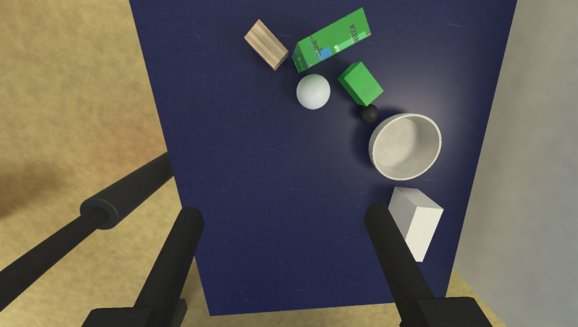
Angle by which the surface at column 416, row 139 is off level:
0 degrees
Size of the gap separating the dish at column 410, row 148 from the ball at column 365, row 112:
15 mm
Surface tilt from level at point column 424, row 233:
0 degrees
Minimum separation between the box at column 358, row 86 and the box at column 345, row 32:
36 mm
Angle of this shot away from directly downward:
20 degrees
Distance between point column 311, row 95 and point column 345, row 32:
139 mm
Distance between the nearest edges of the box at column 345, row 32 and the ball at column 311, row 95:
11 mm
